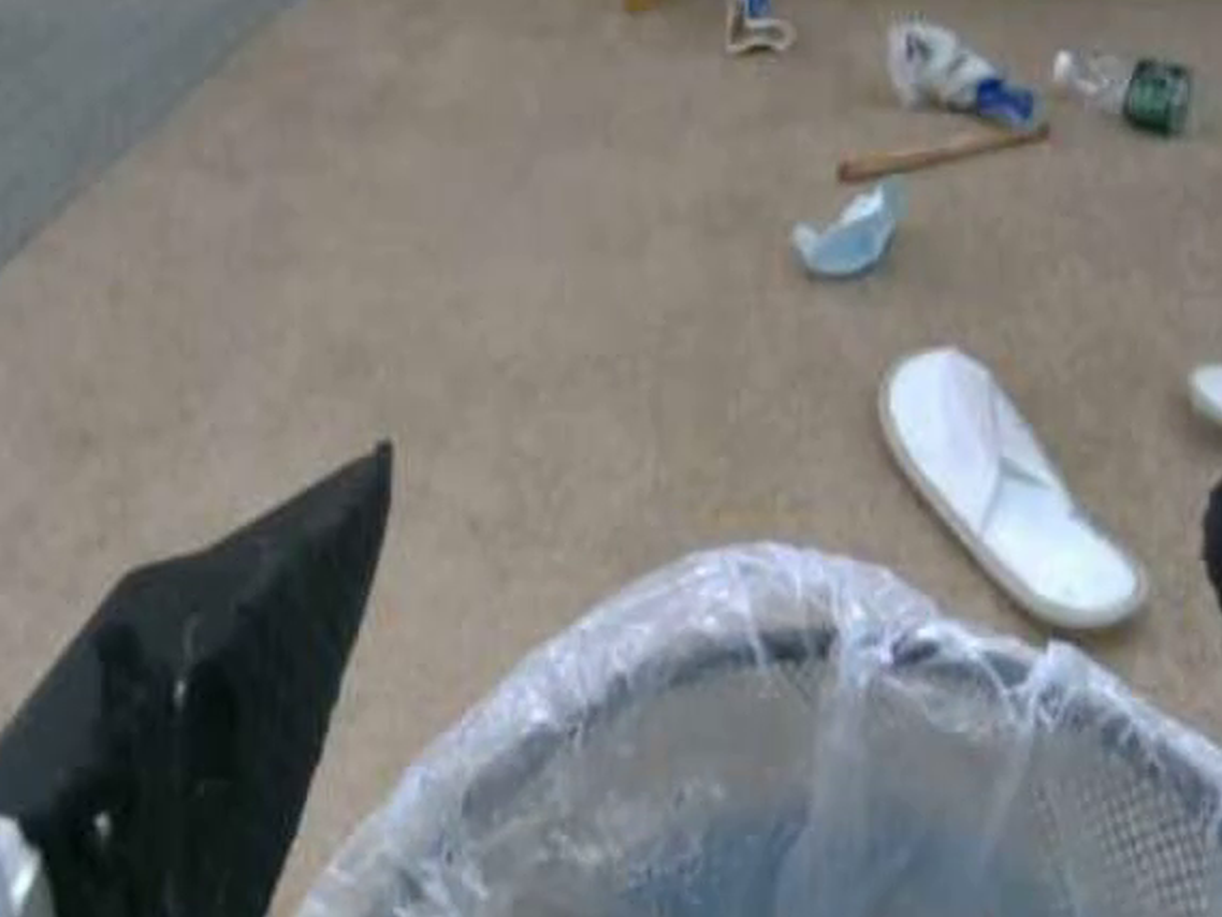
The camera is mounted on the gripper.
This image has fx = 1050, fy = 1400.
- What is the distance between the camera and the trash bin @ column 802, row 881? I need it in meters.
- Close to 0.299 meters.
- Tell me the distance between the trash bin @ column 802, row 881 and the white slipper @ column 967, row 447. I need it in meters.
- It's about 0.493 meters.
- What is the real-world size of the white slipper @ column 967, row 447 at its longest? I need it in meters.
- That's around 0.240 meters.
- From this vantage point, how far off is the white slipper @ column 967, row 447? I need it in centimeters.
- I'd say 75.4 centimeters.
